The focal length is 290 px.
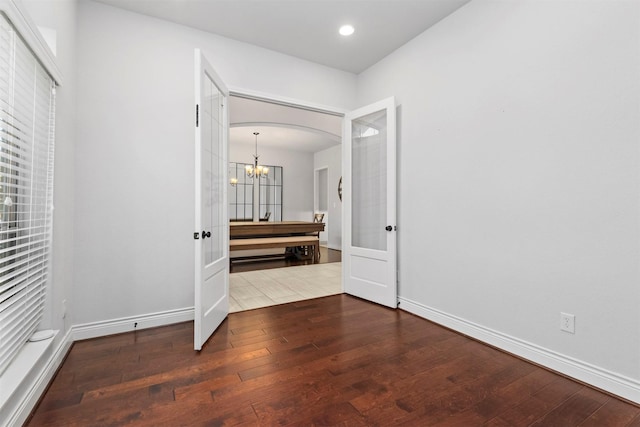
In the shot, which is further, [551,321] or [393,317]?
[393,317]

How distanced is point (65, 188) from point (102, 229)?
0.43 m

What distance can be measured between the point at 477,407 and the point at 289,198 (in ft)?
26.4

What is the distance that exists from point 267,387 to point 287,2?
289cm

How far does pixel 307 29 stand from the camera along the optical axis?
2838 mm

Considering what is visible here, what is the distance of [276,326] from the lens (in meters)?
2.64

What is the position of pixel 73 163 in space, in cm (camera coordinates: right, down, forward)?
(-196, -40, 234)

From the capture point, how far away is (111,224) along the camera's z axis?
248 cm

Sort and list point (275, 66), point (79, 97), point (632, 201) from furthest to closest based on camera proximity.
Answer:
point (275, 66) > point (79, 97) > point (632, 201)

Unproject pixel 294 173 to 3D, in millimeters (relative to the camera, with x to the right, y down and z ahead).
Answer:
(-808, -1268, 9328)

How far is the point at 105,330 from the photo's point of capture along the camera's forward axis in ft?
8.05

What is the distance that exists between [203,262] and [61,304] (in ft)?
3.35

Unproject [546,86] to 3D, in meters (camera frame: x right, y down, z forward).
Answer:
(1.54, -0.86, 2.00)

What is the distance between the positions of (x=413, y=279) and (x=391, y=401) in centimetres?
156

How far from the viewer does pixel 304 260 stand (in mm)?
6191

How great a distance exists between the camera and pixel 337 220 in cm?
827

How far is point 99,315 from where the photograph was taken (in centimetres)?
245

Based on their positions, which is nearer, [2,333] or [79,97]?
[2,333]

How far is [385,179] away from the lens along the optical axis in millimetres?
3270

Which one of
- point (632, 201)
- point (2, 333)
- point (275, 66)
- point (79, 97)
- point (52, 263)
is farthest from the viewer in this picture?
point (275, 66)

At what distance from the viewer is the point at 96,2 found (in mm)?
2428

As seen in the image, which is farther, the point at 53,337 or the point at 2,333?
the point at 53,337

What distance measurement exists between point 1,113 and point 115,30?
1609 mm
